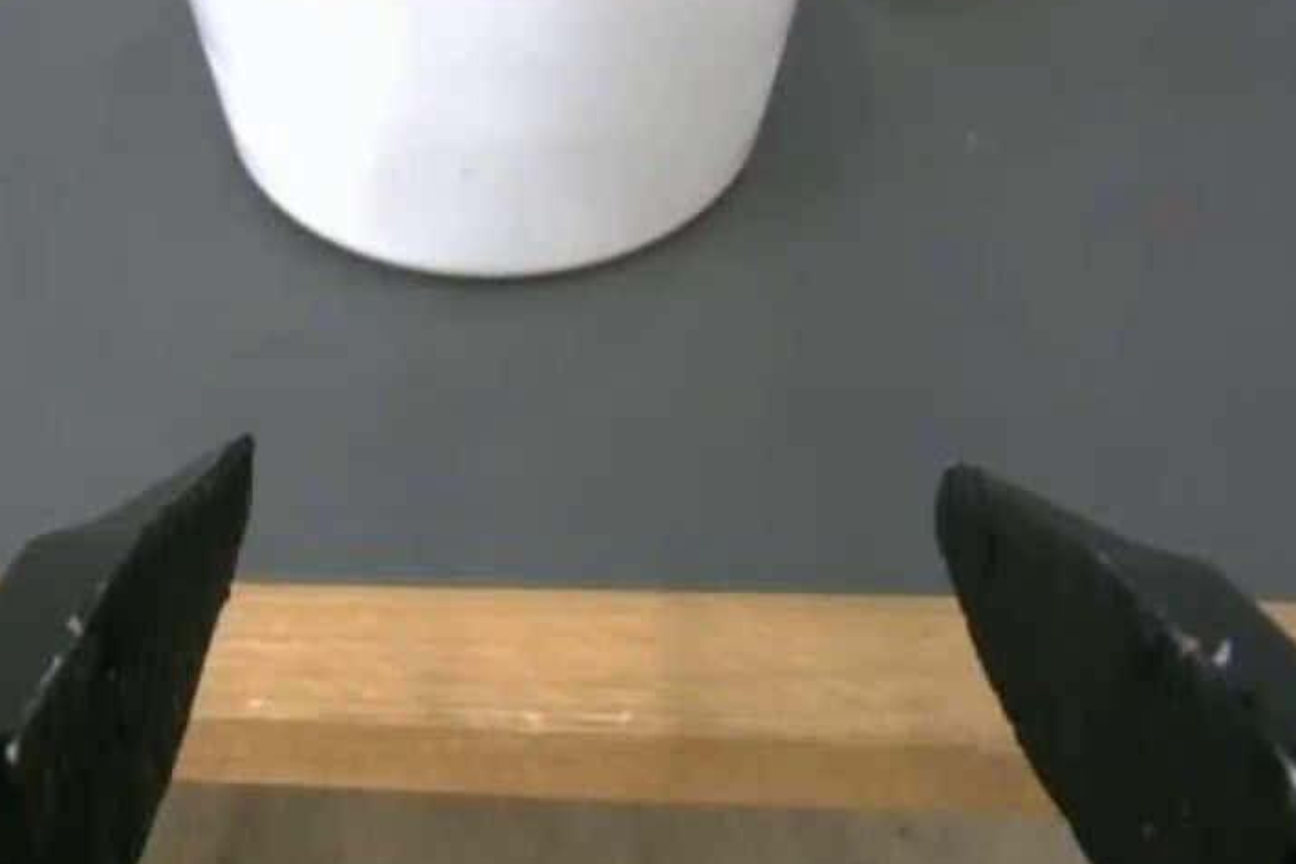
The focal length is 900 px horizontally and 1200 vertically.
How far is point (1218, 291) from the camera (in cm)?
26.1
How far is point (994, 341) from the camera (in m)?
0.249
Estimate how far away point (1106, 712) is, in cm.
9.3
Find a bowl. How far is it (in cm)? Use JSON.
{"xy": [480, 32], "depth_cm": 19.5}
